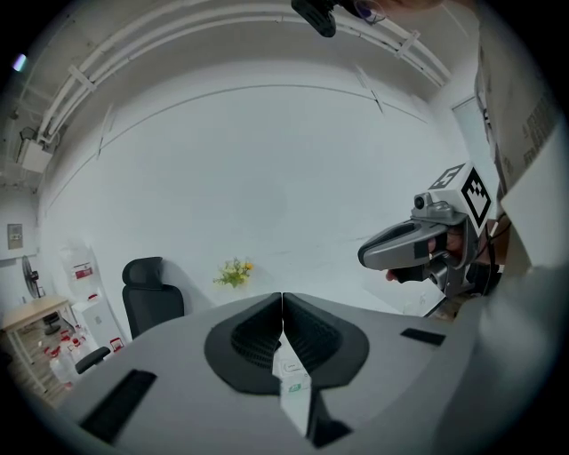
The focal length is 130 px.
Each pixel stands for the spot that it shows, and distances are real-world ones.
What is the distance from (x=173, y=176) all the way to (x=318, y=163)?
0.810 m

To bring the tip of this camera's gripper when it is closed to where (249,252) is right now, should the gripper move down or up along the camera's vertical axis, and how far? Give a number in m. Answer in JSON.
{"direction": "down", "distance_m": 0.074}

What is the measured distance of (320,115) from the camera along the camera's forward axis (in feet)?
2.235

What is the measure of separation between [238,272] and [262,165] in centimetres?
52.8

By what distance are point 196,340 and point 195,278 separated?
0.770m

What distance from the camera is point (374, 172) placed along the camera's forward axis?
2.391 ft

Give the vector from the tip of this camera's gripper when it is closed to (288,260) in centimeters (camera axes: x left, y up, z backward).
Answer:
(-1.4, -11.8, -56.4)

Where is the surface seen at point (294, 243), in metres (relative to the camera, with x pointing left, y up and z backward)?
(-0.053, -0.079, -0.676)

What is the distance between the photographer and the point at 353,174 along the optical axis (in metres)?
0.709

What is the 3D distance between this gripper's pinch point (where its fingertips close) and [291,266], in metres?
0.585

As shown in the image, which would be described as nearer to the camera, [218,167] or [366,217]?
[218,167]

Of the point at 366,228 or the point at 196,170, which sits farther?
the point at 366,228

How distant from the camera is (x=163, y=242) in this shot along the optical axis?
23.46 inches

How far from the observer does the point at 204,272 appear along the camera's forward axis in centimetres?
62.9

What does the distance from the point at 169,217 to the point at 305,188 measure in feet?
2.472

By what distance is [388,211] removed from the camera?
0.743 m

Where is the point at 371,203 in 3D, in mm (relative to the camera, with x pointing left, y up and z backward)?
(-527, 149, -725)

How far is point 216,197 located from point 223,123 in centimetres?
45.1

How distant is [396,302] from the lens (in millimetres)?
737

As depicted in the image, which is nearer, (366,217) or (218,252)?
(218,252)

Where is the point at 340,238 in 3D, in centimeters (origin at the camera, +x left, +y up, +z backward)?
(-30.6, -6.1, -70.2)

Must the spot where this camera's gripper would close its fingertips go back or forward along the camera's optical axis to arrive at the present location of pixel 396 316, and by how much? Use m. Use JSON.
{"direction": "back", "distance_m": 0.062}

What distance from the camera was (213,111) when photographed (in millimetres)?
604

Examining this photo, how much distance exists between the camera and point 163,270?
1.952ft

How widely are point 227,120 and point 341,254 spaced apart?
1.012 m
